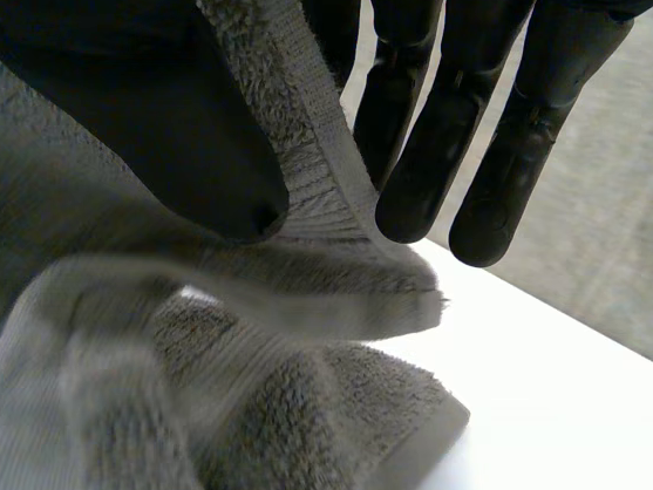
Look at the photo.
> Is it the case that the spot at (643, 123) lies farther from the camera than the spot at (607, 380)? (yes/no)
yes
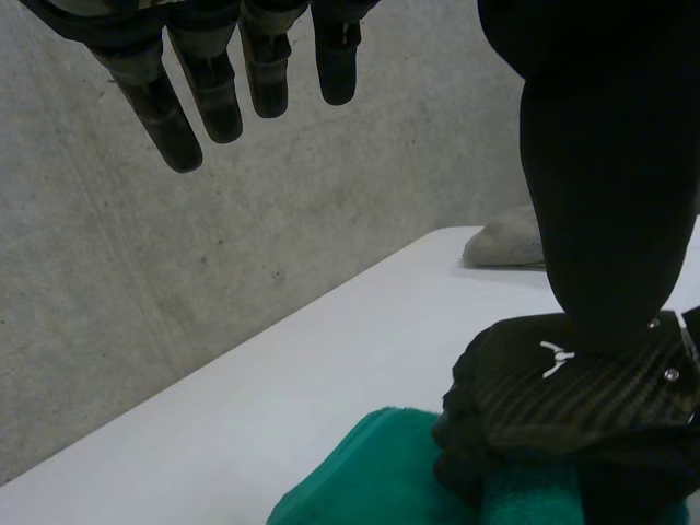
> Is it the case that the spot at (452, 222) lies farther from the camera than the spot at (523, 427)? (yes/no)
yes
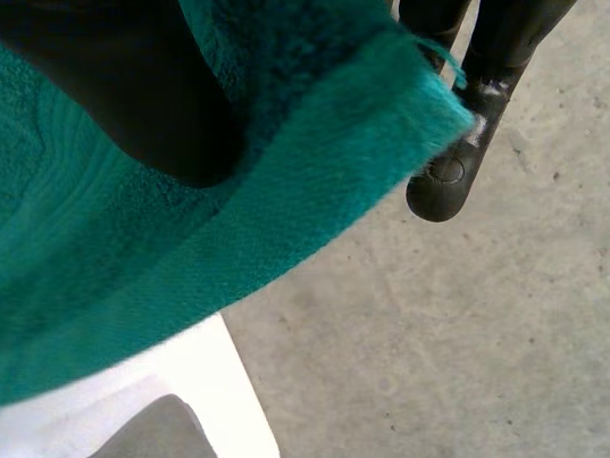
> Is it the case that the spot at (537, 110) lies farther from the camera than the spot at (55, 422)? (yes/no)
yes
